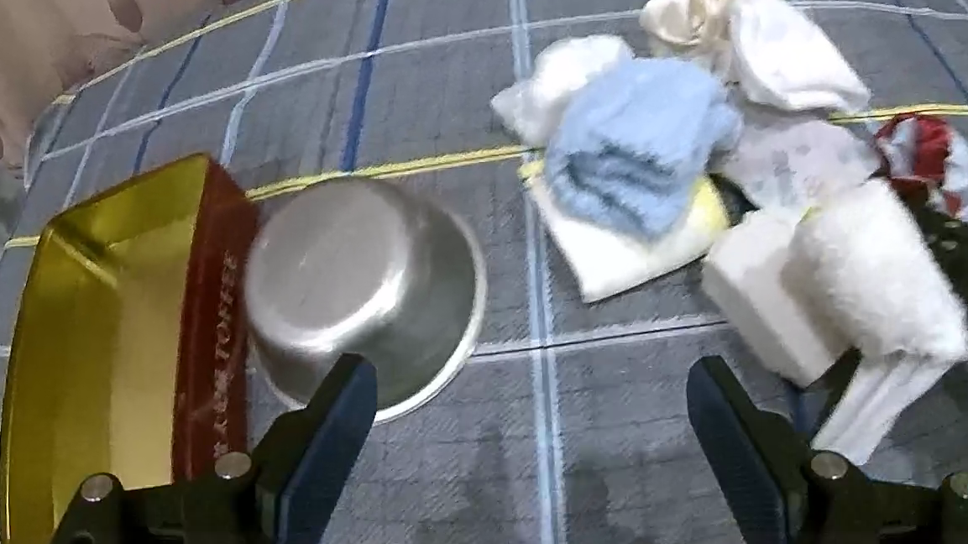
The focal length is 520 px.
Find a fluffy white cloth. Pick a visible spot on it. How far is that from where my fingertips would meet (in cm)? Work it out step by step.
Where the fingertips would meet: at (530, 351), depth ≈ 13.1 cm
Fluffy white cloth: at (531, 107), depth ≈ 25.3 cm
Ahead = object depth − fingertip depth = 25.3 − 13.1 = 12.2 cm
Right of the fingertips ≈ 0.1 cm
Down from the fingertips ≈ -9.0 cm
Total distance = √(ahead² + right² + down²) = √(12.2² + 0.1² + (-9.0)²) = 15.2 cm
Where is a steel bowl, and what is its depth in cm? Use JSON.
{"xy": [368, 269], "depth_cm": 19.7}
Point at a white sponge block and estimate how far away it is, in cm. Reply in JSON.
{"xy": [746, 274], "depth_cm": 18.9}
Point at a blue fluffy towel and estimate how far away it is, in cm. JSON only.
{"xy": [630, 149], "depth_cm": 18.1}
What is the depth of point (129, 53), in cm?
42.6
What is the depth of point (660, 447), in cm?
18.1
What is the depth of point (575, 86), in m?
0.246
